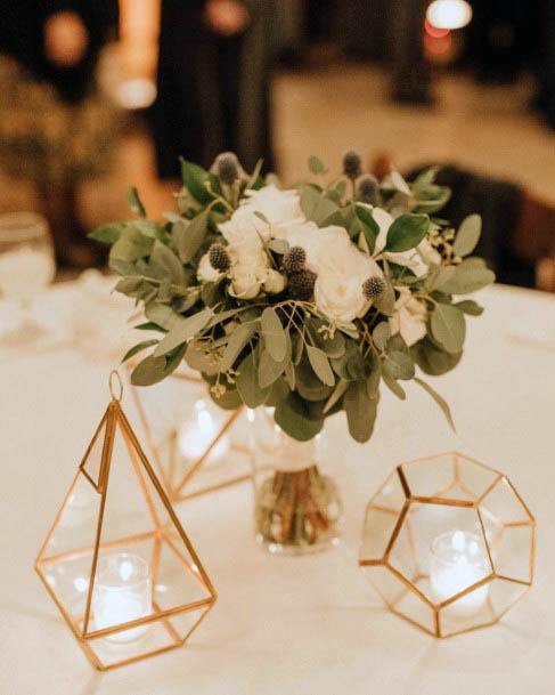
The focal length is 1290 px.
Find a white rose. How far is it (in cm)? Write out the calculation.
Location: (343, 281)
Opposite edges: (341, 323), (343, 239)
Size in pixels = sqrt((343 - 341)^2 + (323 - 239)^2) = 84 px
Physical size: about 7.3 cm
Distance = focal length * physical size / size in pixels = 1290 * 7.3 / 84 = 112.1 cm
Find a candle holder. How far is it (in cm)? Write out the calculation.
Location: (122, 554)
Opposite edges: (111, 378), (138, 659)
Size in pixels = sqrt((138 - 111)^2 + (659 - 378)^2) = 282 px
Physical size: about 26.0 cm
Distance = focal length * physical size / size in pixels = 1290 * 26.0 / 282 = 118.9 cm
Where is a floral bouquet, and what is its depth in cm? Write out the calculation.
Location: (300, 290)
Opposite edges: (112, 266), (481, 310)
Size in pixels = sqrt((481 - 112)^2 + (310 - 266)^2) = 372 px
Physical size: about 33.2 cm
Distance = focal length * physical size / size in pixels = 1290 * 33.2 / 372 = 115.1 cm
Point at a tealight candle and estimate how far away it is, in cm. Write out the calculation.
Location: (122, 595)
Opposite edges: (119, 641), (125, 552)
Size in pixels = sqrt((125 - 119)^2 + (641 - 552)^2) = 89 px
Physical size: about 8.0 cm
Distance = focal length * physical size / size in pixels = 1290 * 8.0 / 89 = 116.0 cm
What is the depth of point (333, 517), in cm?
130.5
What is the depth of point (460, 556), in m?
1.172
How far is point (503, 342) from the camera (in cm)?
168.2
